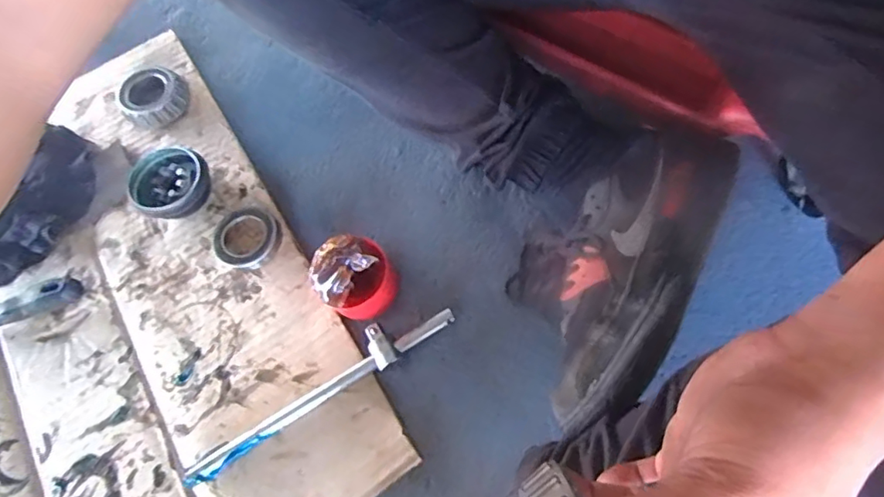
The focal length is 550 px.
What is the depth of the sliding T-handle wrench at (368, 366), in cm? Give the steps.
Opposite edges: (185, 487), (445, 309)
Physical size parallel to the image plane ≈ 26.6 cm
Apparent size = sqrt((445 - 185)^2 + (487 - 309)^2) = 315 px
Distance from the camera = focal length * physical size / apparent size = 550 * 26.6 / 315 = 46.4 cm
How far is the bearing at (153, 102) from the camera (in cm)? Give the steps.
Opposite edges: (116, 98), (190, 98)
Physical size parallel to the image plane ≈ 8.0 cm
Apparent size = 190 - 116 = 74 px
Distance from the camera = focal length * physical size / apparent size = 550 * 8.0 / 74 = 59.5 cm
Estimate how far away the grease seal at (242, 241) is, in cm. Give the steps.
Opposite edges: (212, 238), (281, 238)
Physical size parallel to the image plane ≈ 6.6 cm
Apparent size = 281 - 212 = 69 px
Distance from the camera = focal length * physical size / apparent size = 550 * 6.6 / 69 = 52.6 cm
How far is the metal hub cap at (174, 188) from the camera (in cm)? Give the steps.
Opposite edges: (127, 185), (211, 185)
Physical size parallel to the image plane ≈ 8.3 cm
Apparent size = 211 - 127 = 84 px
Distance from the camera = focal length * physical size / apparent size = 550 * 8.3 / 84 = 54.3 cm
